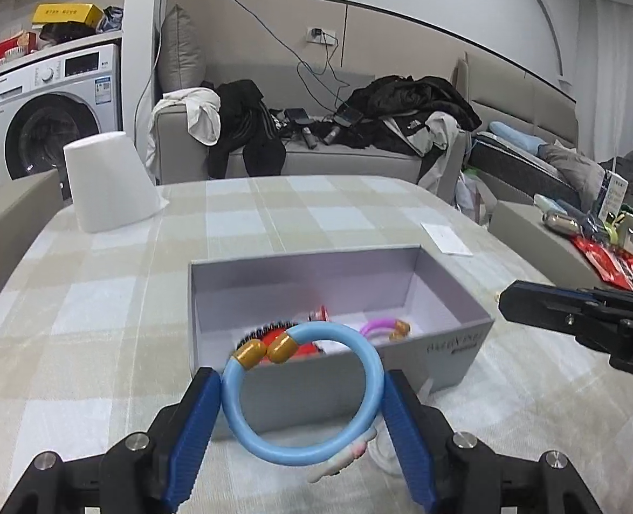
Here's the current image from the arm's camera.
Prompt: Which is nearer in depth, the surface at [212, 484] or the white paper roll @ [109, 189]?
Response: the surface at [212, 484]

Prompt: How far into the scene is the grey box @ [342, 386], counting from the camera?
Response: 16.8 centimeters

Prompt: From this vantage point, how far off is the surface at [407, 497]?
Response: 14.2 centimeters

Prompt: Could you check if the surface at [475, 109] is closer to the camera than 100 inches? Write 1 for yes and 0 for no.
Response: 1

